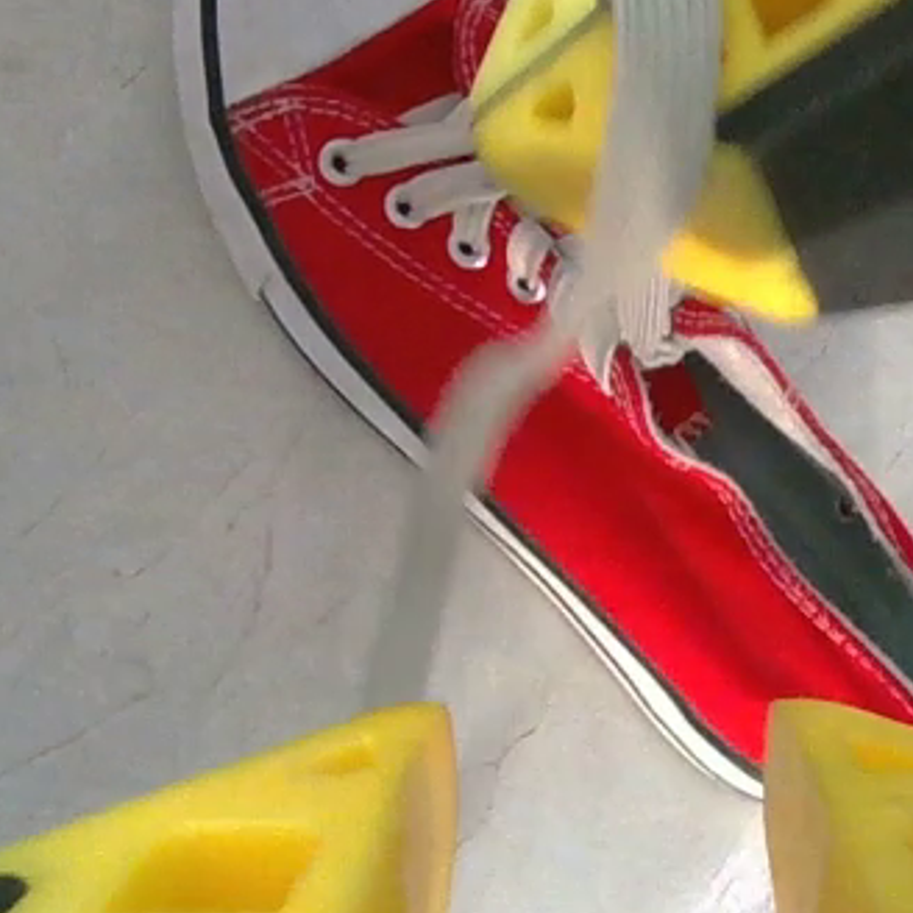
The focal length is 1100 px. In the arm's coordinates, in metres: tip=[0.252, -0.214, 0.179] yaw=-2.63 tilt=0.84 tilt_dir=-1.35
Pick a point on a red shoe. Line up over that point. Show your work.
Red shoe: at (733, 566)
Spot straight below the gripper: (385, 743)
Error right in the picture ≈ 0.063 m
Error up in the picture ≈ 0.035 m
Picture right, in the arm's axes = (cos(yaw), sin(yaw)) = (cos(-2.63), sin(-2.63)) = (-0.872, -0.490)
Picture up, in the arm's axes = (-sin(yaw), cos(yaw)) = (0.490, -0.872)
Move = error right × picture right + error up × picture up = 0.063 × (-0.872, -0.490) + 0.035 × (0.490, -0.872) = (-0.038, -0.061) m
Target = tip + move = (0.252, -0.214) + (-0.038, -0.061) = (0.214, -0.275) m
Distance to move = √((-0.038)² + (-0.061)²) = 0.072 m
Lined up to begin with (within 0.02 m)? 0.072 ≥ 0.02, so no
